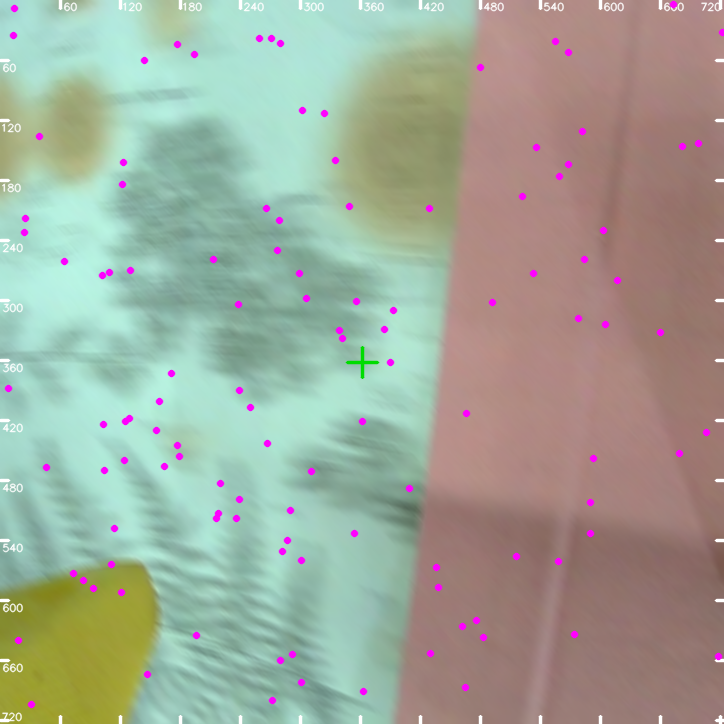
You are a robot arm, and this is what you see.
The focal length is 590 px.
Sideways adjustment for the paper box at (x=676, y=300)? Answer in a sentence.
Measured sideways from the fingers, the position of the paper box at (x=676, y=300) is 37 millimetres to the right.
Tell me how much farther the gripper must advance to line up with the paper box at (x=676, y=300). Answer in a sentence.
Along where the gripper points, the separation between its tips and the paper box at (x=676, y=300) is 19 millimetres.
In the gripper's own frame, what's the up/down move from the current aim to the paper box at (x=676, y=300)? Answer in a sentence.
To line the gripper up with the paper box at (x=676, y=300) in its own frame, it must move 41 millimetres up.
